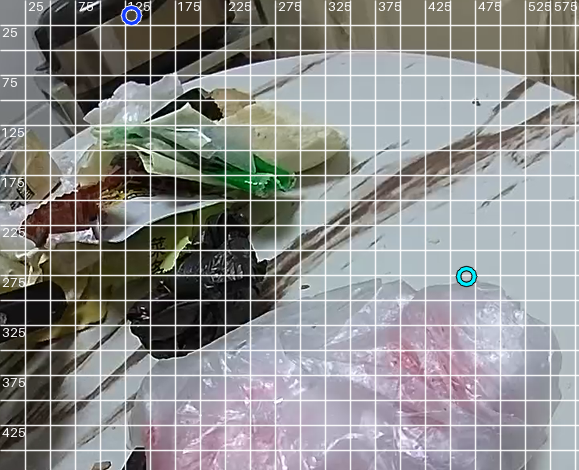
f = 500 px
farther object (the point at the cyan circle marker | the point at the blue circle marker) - The point at the blue circle marker.
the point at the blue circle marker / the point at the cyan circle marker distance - 77.2 cm.
